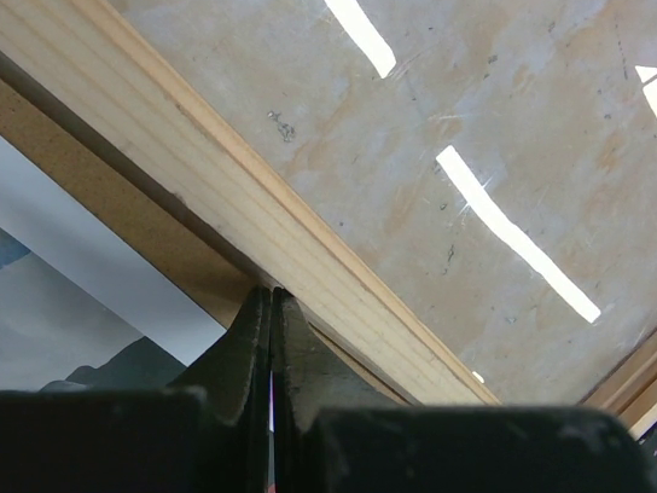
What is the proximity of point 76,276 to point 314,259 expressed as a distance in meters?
0.060

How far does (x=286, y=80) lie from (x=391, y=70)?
0.103ft

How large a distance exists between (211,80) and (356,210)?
2.35 inches

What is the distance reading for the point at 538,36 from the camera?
161 mm

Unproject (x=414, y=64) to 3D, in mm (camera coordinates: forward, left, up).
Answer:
(146, -23, 50)

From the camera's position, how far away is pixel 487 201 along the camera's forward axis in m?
0.183

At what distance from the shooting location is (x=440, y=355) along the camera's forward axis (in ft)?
0.588

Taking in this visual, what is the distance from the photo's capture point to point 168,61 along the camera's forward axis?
0.376 feet

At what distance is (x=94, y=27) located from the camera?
0.095 meters

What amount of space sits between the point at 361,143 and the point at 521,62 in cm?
5.7

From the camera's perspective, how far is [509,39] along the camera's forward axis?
15.7 centimetres

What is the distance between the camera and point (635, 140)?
20.5cm

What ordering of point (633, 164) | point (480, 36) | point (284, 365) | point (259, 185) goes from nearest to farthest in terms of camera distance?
1. point (284, 365)
2. point (259, 185)
3. point (480, 36)
4. point (633, 164)

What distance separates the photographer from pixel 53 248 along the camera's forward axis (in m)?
0.113

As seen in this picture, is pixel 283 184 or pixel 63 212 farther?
pixel 283 184

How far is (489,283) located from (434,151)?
65 millimetres

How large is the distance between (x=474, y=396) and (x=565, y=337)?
7.0 cm

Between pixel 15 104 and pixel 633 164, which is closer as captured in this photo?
pixel 15 104

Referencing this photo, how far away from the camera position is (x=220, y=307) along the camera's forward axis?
5.51 inches

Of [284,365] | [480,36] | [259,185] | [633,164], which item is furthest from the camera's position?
[633,164]

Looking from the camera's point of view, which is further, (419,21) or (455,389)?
(455,389)

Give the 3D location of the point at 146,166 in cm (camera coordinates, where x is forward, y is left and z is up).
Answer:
(11.2, 4.0, 1.8)

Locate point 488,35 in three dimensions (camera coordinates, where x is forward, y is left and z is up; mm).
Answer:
(153, -46, 61)
